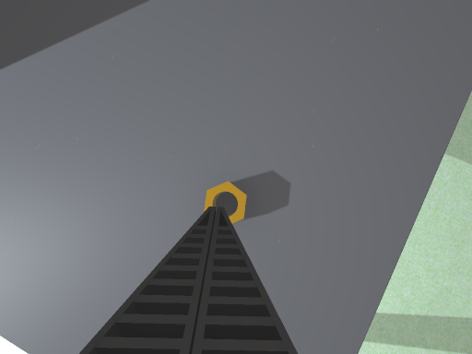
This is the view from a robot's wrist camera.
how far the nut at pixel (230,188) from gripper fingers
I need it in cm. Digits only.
7.5

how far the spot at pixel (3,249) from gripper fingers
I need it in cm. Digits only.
27.2

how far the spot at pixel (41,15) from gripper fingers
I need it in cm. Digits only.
34.0

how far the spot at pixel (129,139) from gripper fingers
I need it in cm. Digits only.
16.4

